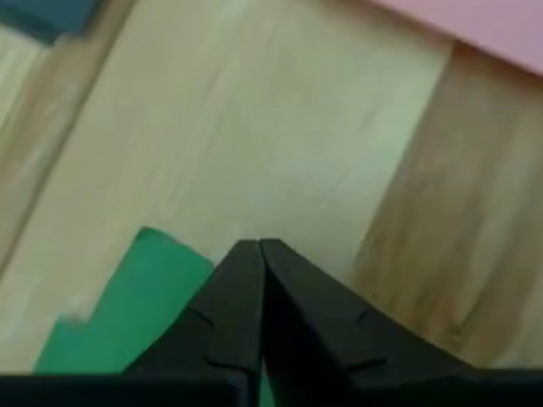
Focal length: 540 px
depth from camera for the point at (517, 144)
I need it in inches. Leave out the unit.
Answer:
3.9
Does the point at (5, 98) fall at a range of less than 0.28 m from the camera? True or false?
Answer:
True.
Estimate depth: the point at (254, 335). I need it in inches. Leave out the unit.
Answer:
2.7
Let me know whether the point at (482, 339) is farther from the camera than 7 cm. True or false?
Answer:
True.
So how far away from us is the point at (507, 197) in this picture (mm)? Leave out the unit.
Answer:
99
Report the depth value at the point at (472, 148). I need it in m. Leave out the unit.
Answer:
0.100
